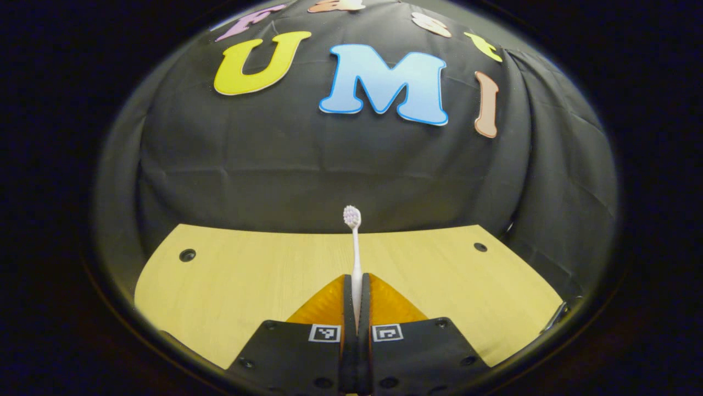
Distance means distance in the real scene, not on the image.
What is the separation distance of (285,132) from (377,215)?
17.57 inches

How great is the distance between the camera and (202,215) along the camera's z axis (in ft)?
1.706

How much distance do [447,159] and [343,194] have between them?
16.41 inches

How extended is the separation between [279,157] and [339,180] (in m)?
0.211

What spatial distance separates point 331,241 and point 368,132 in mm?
425

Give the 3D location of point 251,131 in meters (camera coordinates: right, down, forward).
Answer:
(-0.319, -0.247, 0.449)

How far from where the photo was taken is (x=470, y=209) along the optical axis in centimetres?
68.3

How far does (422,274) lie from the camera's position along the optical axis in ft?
1.425

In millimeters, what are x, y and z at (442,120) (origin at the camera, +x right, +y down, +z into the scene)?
(326, -323, 509)

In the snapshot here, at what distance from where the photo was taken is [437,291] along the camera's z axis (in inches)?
14.51

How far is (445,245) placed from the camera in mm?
577

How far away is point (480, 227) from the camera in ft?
2.357

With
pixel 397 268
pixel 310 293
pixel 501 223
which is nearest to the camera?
pixel 310 293

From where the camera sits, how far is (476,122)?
1.656ft

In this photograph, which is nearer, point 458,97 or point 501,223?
point 458,97

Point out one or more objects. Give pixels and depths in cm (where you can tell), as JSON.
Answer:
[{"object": "wooden desktop", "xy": [247, 275], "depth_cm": 35.9}, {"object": "white toothbrush", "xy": [356, 258]}]

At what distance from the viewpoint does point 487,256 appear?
19.77 inches
